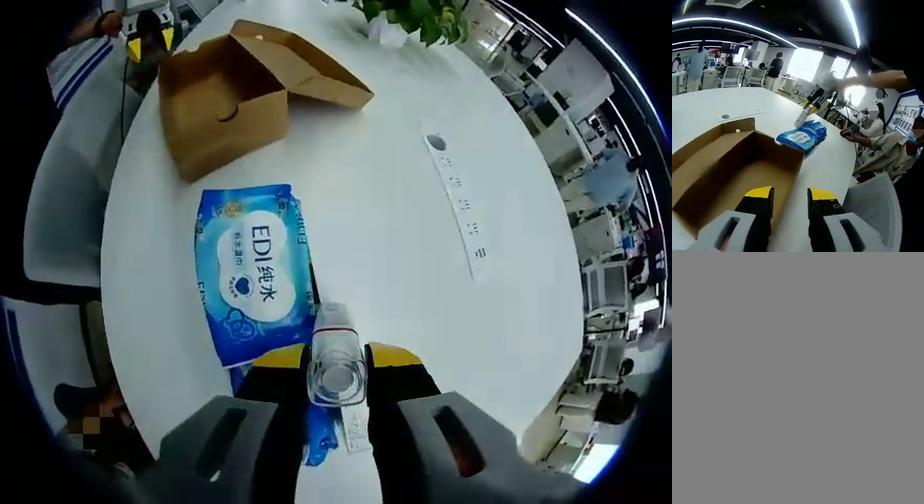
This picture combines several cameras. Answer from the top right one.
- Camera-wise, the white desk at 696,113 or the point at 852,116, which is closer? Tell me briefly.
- The white desk at 696,113 is closer.
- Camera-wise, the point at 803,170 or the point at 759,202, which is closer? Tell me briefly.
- The point at 759,202 is closer.
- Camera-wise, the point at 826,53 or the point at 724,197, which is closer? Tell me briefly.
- The point at 724,197 is closer.
